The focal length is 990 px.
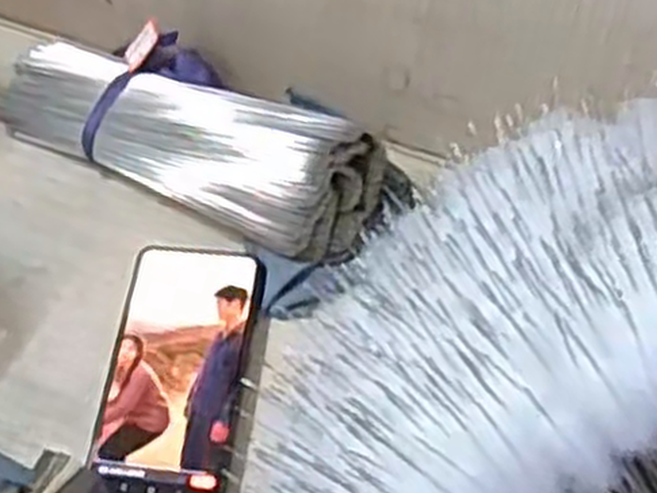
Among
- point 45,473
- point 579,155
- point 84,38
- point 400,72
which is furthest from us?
point 84,38

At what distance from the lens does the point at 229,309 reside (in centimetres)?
57.5

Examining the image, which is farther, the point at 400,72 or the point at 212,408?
the point at 400,72

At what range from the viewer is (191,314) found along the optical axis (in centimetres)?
57.4

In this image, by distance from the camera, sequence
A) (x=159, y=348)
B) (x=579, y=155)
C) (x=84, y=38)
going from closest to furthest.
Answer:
(x=579, y=155) → (x=159, y=348) → (x=84, y=38)

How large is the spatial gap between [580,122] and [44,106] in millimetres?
343

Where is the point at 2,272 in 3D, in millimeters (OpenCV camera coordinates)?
(-204, 17, 600)

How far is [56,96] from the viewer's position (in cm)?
65.0

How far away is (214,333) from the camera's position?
56.6 cm

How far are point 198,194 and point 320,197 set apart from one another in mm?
96

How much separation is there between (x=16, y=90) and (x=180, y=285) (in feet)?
0.63

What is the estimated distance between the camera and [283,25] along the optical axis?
0.65 m

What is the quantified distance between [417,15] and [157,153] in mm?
189

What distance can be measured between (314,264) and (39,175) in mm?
200

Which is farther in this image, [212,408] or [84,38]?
[84,38]

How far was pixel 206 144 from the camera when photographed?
2.096ft

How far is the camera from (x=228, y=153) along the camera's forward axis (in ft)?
2.08

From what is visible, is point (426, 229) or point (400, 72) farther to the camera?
point (400, 72)

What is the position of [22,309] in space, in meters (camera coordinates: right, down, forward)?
(-0.187, 0.039, 0.589)

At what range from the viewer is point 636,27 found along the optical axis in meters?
0.54

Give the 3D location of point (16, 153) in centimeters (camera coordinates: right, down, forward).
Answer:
(-21.2, -6.3, 65.4)

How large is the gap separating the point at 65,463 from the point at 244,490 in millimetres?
180

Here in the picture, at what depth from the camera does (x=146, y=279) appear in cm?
58.8
